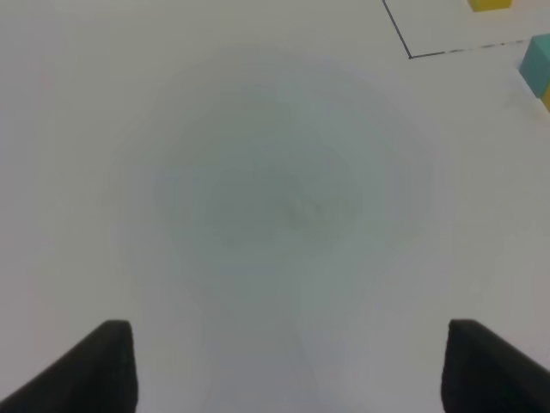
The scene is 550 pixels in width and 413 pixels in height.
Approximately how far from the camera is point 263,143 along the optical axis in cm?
45.4

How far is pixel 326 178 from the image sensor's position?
17.03 inches

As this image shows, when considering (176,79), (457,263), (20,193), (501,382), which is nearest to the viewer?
(501,382)

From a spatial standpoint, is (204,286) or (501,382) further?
(204,286)

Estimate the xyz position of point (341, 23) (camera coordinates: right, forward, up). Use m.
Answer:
(0.065, 0.549, 0.195)

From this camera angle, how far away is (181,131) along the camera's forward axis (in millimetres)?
461

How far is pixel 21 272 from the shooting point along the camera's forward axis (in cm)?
37.9

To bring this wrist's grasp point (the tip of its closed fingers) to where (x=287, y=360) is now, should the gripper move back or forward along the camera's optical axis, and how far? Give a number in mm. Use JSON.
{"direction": "forward", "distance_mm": 222}

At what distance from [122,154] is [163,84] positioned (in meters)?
0.089

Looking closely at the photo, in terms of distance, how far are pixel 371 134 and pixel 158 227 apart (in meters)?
0.201

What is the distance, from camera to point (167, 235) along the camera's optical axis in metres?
0.399

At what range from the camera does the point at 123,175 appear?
1.417ft

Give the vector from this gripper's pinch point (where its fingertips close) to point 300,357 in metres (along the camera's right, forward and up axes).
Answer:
(0.010, 0.223, -0.068)

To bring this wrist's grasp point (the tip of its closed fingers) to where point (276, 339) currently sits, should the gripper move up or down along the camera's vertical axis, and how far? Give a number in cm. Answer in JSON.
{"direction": "down", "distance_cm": 5.8}

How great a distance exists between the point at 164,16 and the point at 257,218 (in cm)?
27.4

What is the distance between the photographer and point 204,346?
0.350 meters

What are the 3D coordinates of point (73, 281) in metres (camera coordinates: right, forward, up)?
(-0.147, 0.375, -0.051)

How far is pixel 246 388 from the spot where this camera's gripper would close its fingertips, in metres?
0.228

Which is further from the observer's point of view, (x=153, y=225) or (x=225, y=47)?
(x=225, y=47)

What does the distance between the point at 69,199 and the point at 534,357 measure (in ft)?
1.178

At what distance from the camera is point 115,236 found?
1.307 ft

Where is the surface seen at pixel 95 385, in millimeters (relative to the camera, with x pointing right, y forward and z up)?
(-33, 95, -32)

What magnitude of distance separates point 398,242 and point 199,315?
6.22 inches

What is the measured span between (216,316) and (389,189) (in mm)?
174

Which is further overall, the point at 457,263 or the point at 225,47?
the point at 225,47

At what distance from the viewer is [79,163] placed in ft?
1.440

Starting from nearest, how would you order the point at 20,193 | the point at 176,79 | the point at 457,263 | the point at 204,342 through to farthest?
the point at 204,342 < the point at 457,263 < the point at 20,193 < the point at 176,79
